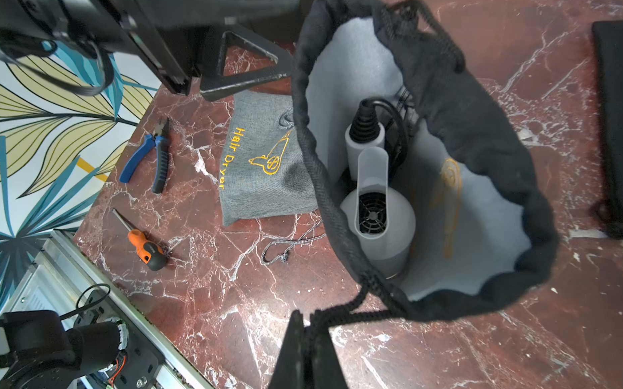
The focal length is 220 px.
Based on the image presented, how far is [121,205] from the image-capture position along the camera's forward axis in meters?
0.450

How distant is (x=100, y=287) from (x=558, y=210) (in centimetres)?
69.8

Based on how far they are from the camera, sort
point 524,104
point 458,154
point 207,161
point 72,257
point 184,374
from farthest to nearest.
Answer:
point 72,257, point 207,161, point 184,374, point 524,104, point 458,154

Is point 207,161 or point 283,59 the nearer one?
point 283,59

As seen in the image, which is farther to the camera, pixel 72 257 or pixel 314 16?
pixel 72 257

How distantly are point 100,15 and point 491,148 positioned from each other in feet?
0.724

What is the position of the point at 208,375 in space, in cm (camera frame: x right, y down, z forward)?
(-14.6, 23.8, 31.6)

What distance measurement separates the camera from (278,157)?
0.270 metres

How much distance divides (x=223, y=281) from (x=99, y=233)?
319 mm

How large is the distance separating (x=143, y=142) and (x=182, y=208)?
17.0 cm

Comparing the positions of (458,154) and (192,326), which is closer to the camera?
(458,154)

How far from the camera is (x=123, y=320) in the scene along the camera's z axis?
370mm

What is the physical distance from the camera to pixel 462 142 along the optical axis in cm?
11.2

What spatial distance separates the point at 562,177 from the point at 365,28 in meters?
0.293

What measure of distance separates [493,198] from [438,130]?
0.135 feet

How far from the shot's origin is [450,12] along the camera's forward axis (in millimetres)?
353

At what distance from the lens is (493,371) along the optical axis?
0.238 metres

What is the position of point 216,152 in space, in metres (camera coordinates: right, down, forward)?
(-0.177, -0.073, 0.414)

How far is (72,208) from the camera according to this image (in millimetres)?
503

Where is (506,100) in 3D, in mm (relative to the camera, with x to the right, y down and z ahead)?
(254, -115, 299)

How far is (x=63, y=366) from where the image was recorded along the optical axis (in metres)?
0.264

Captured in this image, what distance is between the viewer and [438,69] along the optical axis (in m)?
0.121

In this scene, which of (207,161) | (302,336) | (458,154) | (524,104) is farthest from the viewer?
(207,161)
